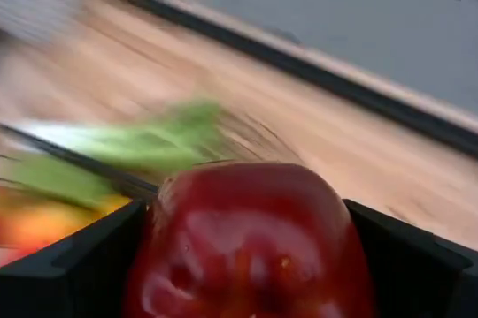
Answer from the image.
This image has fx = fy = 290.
[INFO] jaw tip to the red fruit near (250, 253) distance: 4.4cm.
